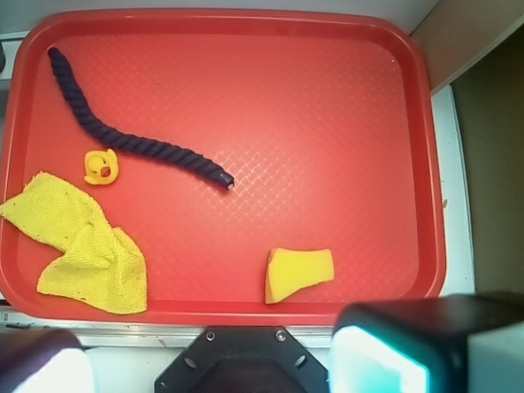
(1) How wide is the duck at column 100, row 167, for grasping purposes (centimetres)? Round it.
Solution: About 3 centimetres.
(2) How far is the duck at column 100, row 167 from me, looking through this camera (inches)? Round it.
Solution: About 11 inches.
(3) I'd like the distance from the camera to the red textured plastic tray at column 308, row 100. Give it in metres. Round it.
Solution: About 0.31 metres.
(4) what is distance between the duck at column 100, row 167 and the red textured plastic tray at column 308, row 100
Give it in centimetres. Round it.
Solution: About 21 centimetres.
